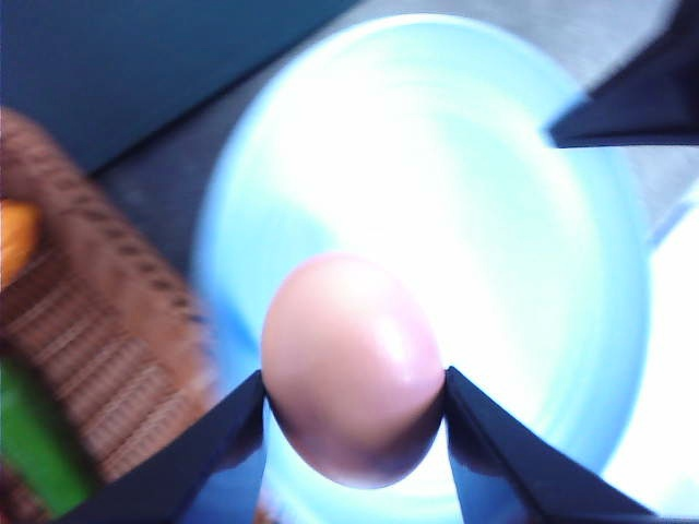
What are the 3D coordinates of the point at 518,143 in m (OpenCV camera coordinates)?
(0.070, -0.054, 0.226)

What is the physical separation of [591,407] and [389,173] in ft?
0.46

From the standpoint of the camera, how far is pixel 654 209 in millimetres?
380

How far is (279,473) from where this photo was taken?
0.19m

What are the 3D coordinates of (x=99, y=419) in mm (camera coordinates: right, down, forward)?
(-139, 84, 264)

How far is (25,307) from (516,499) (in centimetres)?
27.8

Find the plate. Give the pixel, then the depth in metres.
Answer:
(513, 197), 0.231 metres

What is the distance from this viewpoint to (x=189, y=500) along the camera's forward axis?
0.236 feet

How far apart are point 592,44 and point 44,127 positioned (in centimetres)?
39.2

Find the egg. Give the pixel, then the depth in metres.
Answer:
(352, 366), 0.101 metres

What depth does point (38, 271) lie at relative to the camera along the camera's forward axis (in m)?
0.27

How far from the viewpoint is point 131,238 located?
23.4 centimetres

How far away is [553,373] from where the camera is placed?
0.764 feet

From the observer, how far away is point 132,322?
268 millimetres

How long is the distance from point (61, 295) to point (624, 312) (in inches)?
11.25

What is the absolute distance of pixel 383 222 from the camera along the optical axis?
21.8 centimetres

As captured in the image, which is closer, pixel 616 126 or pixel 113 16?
pixel 616 126

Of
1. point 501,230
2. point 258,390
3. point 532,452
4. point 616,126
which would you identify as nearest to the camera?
point 532,452

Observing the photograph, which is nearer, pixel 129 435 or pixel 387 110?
pixel 387 110
